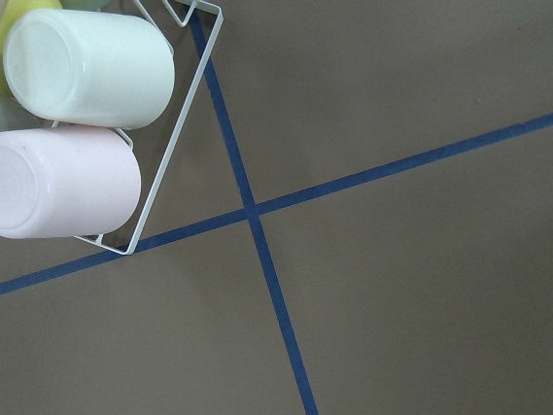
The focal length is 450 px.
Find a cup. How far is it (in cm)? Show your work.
Location: (68, 180)
Endpoints: (49, 129), (56, 236)
Apparent size = √((56 - 49)² + (236 - 129)²) = 107 px
Actual size ≈ 6.1 cm
Distance = focal length · actual size / apparent size = 450 · 6.1 / 107 = 25.7 cm
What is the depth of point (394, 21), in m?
0.385
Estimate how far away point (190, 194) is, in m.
0.394
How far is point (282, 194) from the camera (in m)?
0.387
